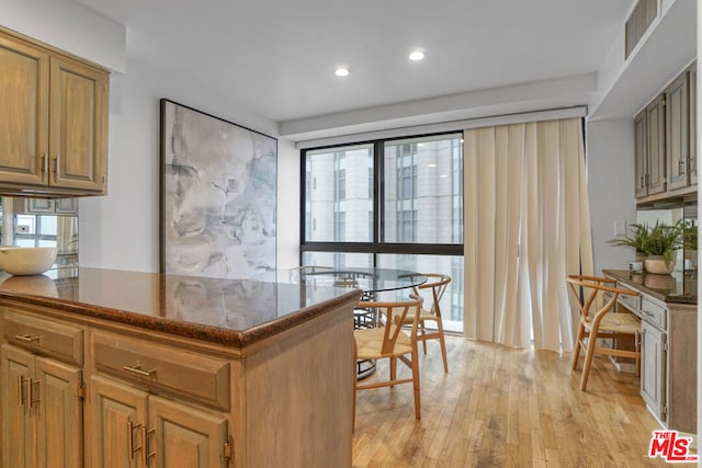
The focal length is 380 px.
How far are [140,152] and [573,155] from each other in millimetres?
3897

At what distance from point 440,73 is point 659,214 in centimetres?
233

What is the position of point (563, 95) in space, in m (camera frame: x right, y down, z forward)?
(1.87, -1.22, 3.37)

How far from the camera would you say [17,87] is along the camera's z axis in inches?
79.3

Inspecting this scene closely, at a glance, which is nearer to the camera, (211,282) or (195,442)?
(195,442)

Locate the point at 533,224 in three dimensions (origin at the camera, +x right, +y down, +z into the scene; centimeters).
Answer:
(184, -10, 385)

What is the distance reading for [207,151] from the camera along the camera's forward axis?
11.9 feet

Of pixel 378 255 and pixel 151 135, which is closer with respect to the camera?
pixel 151 135

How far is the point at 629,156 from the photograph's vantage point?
3592 mm

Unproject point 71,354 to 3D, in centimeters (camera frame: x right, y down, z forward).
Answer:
(-94, 41, 129)

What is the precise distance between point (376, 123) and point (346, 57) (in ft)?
4.10

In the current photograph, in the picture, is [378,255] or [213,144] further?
[378,255]

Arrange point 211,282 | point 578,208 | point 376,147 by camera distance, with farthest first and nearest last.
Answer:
point 376,147 > point 578,208 > point 211,282

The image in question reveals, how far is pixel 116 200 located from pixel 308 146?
2593mm

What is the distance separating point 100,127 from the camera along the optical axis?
240cm

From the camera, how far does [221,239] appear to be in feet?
12.4

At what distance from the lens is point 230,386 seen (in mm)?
919

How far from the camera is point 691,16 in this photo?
6.17 ft

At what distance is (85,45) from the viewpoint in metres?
2.29

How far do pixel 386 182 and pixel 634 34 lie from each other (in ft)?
9.15

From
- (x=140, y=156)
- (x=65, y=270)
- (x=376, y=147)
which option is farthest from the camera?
(x=376, y=147)

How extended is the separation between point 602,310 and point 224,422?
273 cm

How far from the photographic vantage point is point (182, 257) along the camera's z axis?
337cm
